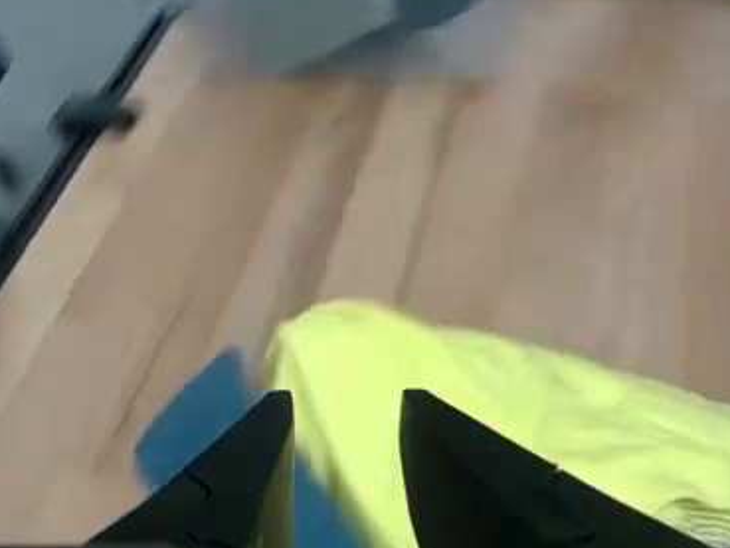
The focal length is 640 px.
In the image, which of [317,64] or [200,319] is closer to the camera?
[200,319]

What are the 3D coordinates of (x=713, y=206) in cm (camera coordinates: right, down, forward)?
(19.4, -3.7, 38.8)

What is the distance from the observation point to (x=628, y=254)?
37.0 centimetres

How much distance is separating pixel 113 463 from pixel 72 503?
2.6 cm

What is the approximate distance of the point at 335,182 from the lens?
40.2 cm

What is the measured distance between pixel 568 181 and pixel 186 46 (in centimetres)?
29.3

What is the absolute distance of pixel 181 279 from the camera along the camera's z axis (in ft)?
1.177

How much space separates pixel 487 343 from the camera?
0.278 m

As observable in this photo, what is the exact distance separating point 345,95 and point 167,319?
0.203m

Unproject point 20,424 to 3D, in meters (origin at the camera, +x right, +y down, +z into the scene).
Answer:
(-0.178, 0.078, 0.307)

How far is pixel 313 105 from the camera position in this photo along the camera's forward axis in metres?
0.442

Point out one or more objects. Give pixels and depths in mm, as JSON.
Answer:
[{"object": "yellow cloth", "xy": [576, 432], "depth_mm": 248}]

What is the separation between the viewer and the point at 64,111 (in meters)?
0.432

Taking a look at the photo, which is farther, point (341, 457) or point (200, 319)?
point (200, 319)

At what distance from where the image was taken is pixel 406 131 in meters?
0.427

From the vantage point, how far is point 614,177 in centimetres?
40.2

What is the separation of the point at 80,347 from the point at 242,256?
0.344 feet

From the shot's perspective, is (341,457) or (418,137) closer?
(341,457)
